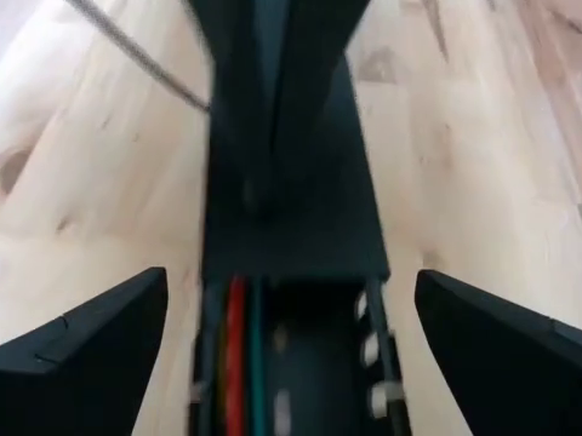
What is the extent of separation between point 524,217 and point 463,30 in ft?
0.481

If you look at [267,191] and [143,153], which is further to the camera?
[143,153]

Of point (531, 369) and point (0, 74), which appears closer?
point (531, 369)

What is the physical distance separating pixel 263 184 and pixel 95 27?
0.201 meters

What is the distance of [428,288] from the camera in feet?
0.339

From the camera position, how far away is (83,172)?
0.568ft

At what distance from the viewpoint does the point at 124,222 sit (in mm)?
160

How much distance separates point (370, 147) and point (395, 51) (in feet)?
0.285

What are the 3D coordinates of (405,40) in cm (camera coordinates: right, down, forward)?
(7.1, -11.1, 25.1)

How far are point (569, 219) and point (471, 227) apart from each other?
46mm

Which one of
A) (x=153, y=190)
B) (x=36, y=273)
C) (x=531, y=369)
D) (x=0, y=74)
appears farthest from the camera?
(x=0, y=74)

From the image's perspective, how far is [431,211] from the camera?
17.4cm

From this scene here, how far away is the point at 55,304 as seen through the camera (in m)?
0.139

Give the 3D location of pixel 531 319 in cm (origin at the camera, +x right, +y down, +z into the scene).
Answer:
(4.6, 2.0, 7.9)

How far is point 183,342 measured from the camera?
0.132m

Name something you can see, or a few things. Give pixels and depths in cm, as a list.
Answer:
- ziptie strip [142,55]: 22.5 cm

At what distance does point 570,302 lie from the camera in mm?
154

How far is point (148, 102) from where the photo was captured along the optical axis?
20.2 cm
